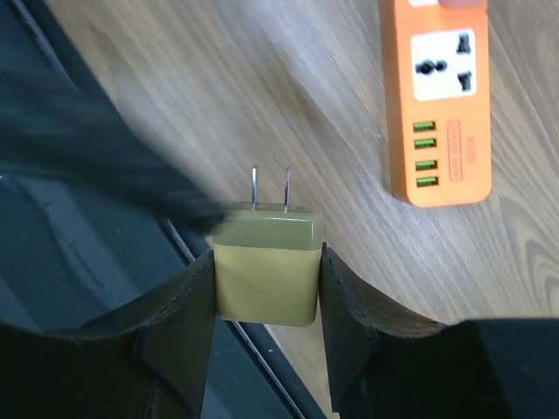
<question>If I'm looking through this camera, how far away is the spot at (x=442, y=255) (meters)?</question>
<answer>around 0.233 m</answer>
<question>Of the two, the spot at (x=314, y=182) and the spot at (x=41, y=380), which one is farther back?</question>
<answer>the spot at (x=314, y=182)</answer>
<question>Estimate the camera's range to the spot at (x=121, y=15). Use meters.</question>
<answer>around 0.218 m</answer>
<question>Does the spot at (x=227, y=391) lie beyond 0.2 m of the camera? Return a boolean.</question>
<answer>true</answer>
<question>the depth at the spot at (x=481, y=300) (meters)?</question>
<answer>around 0.237 m</answer>
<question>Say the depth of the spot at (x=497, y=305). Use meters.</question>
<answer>around 0.237 m</answer>
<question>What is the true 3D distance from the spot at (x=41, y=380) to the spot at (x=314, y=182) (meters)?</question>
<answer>around 0.197 m</answer>
